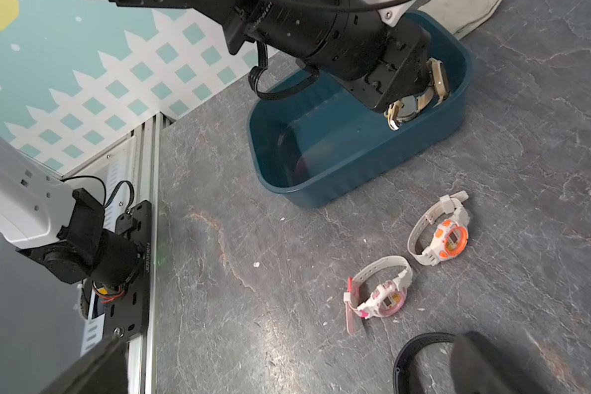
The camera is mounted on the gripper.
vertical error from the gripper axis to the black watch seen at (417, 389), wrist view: 17.8 centimeters down
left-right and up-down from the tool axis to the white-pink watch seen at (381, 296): 7.7 centimeters right / 12.7 centimeters down
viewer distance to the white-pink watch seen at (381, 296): 28.4 centimeters
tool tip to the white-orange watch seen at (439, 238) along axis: 17.0 centimeters
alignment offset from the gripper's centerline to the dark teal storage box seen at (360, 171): 7.3 centimeters right / 6.9 centimeters down
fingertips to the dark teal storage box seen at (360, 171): 27.1 centimeters
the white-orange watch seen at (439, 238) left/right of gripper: right
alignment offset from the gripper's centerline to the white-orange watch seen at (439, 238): 12.8 centimeters right / 8.8 centimeters down
